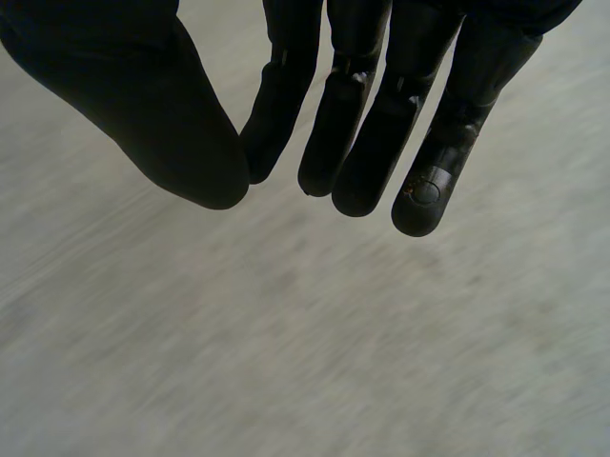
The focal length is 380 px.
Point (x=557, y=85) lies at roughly 62 cm from the camera.
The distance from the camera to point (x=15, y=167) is 51 cm.
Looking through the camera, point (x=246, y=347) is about 47 cm away.
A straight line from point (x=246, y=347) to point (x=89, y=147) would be 36 cm long.
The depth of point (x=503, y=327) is 50 cm.
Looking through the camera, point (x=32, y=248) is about 48 cm away.
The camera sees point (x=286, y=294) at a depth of 49 cm.
